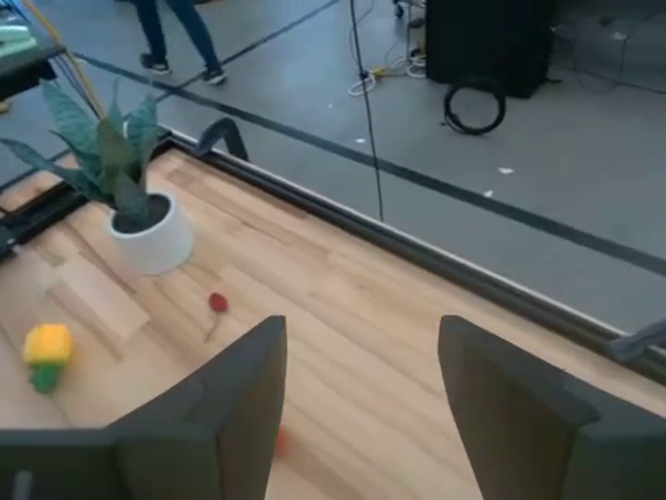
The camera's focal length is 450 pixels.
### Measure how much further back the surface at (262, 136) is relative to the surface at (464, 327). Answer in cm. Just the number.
240

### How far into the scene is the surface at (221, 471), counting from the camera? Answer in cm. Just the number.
6

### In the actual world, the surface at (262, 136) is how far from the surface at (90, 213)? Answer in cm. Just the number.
185

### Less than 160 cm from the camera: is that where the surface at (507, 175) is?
No.

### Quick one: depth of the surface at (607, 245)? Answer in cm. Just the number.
170

